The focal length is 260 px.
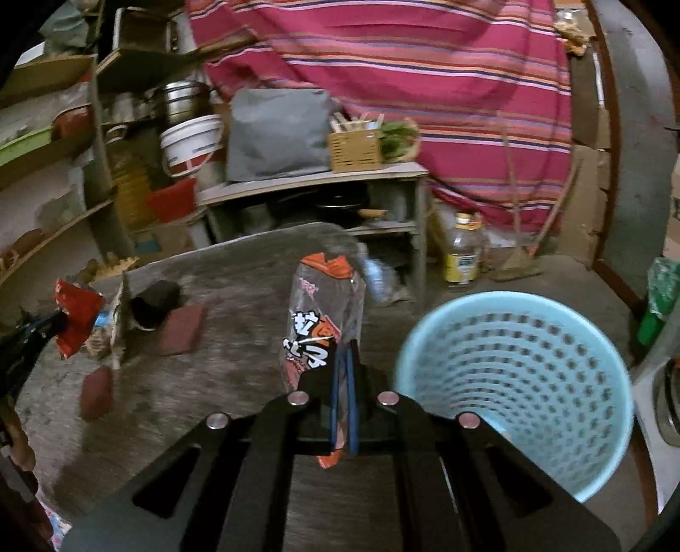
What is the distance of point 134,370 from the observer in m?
0.241

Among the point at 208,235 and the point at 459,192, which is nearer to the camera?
the point at 208,235

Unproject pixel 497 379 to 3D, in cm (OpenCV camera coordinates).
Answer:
(22.7, 14.6, 31.1)

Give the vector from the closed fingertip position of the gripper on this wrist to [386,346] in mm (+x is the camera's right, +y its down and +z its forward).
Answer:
(43, 29, 116)

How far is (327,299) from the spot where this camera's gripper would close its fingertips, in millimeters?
29

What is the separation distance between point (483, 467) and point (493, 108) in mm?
1358

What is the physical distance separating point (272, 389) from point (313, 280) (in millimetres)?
128

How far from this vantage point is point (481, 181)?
3.459ft

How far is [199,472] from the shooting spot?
0.041m

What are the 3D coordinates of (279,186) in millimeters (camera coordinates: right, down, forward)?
(-191, -290, 766)

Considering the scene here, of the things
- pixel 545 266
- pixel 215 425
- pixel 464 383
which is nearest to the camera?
pixel 215 425

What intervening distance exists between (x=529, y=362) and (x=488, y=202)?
107.6 cm

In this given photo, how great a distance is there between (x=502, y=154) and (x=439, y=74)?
18.73 inches

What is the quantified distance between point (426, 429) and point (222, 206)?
3.289 ft

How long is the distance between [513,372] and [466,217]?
2.681 feet

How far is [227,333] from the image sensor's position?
0.286 metres

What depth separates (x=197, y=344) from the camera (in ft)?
0.906

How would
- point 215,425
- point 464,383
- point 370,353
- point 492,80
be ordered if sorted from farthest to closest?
1. point 492,80
2. point 464,383
3. point 370,353
4. point 215,425

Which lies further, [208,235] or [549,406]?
[208,235]

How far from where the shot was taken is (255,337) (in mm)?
275

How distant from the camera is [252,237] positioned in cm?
52.5

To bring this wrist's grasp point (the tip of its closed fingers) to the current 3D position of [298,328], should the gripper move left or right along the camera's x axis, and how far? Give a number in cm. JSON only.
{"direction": "left", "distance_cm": 2.5}

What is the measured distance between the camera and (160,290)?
0.324m

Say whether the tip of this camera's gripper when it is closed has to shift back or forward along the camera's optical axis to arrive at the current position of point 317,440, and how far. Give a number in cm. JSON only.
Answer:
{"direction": "back", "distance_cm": 6.6}

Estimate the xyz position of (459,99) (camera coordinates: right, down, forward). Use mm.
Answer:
(521, -793, 866)

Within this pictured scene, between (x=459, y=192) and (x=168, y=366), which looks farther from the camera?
(x=459, y=192)

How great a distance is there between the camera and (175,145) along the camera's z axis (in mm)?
827
